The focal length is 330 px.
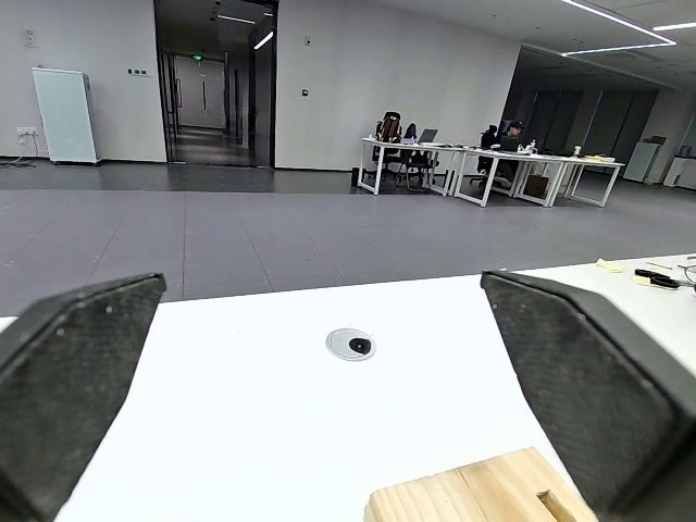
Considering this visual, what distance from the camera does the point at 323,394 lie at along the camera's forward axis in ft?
1.085

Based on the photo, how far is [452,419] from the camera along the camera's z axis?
12.52 inches

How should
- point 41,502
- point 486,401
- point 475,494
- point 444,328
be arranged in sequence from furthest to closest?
point 444,328 → point 486,401 → point 475,494 → point 41,502

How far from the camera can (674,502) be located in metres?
0.045

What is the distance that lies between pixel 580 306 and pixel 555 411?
0.075 ft

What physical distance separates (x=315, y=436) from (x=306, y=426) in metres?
0.013

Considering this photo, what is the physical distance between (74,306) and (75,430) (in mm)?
24

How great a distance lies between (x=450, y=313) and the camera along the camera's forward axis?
0.509m

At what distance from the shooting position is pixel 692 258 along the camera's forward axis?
87.4 centimetres

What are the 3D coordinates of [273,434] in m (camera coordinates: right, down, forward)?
(-0.059, 0.139, 0.283)

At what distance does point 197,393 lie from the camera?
12.39 inches

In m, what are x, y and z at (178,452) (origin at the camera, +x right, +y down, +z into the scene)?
(-0.128, 0.141, 0.258)

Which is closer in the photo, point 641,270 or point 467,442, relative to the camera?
point 467,442

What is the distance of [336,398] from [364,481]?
85mm

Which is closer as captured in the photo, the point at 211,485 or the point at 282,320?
the point at 211,485

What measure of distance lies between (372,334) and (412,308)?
0.105m

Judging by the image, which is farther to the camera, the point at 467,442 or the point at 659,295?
the point at 659,295

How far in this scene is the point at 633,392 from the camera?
0.165 ft

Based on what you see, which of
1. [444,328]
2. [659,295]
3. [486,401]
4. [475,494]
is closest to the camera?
[475,494]

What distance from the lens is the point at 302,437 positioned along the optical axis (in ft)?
0.927

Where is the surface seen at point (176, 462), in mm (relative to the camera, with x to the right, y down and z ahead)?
(-126, 145, 251)

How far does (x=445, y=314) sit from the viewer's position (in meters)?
0.503

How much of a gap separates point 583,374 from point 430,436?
273 mm
